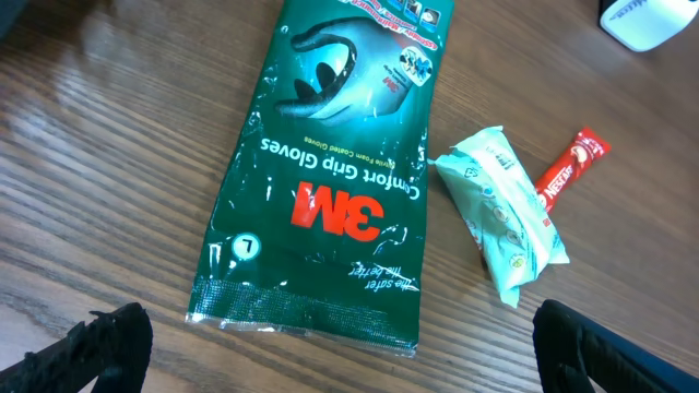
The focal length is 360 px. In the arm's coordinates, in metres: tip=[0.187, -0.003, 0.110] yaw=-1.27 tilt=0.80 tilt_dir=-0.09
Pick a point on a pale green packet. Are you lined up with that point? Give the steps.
Pale green packet: at (482, 170)
Spot straight below the gripper: (270, 306)
Offset right in the picture ~ 0.139 m
Offset up in the picture ~ 0.093 m
Picture right, in the arm's axes = (cos(yaw), sin(yaw)) = (cos(-1.27), sin(-1.27)) = (0.296, -0.955)
Picture up, in the arm's axes = (-sin(yaw), cos(yaw)) = (0.955, 0.296)
Move = offset right * picture right + offset up * picture up = 0.139 * (0.296, -0.955) + 0.093 * (0.955, 0.296) = (0.130, -0.105) m
Target = tip + move = (0.187, -0.003) + (0.130, -0.105) = (0.317, -0.108) m
Distance to move = sqrt(0.130**2 + (-0.105)**2) = 0.167 m
Lined up (within 0.02 m)? 0.167 >= 0.02, so no
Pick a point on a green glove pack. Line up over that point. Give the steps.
Green glove pack: at (309, 269)
Spot straight below the gripper: (270, 306)
Offset right in the picture ~ 0.021 m
Offset up in the picture ~ 0.022 m
Picture right, in the arm's axes = (cos(yaw), sin(yaw)) = (cos(-1.27), sin(-1.27)) = (0.296, -0.955)
Picture up, in the arm's axes = (-sin(yaw), cos(yaw)) = (0.955, 0.296)
Move = offset right * picture right + offset up * picture up = 0.021 * (0.296, -0.955) + 0.022 * (0.955, 0.296) = (0.027, -0.014) m
Target = tip + move = (0.187, -0.003) + (0.027, -0.014) = (0.214, -0.017) m
Distance to move = sqrt(0.027**2 + (-0.014)**2) = 0.030 m
Already lined up (within 0.02 m)? 0.030 >= 0.02, so no
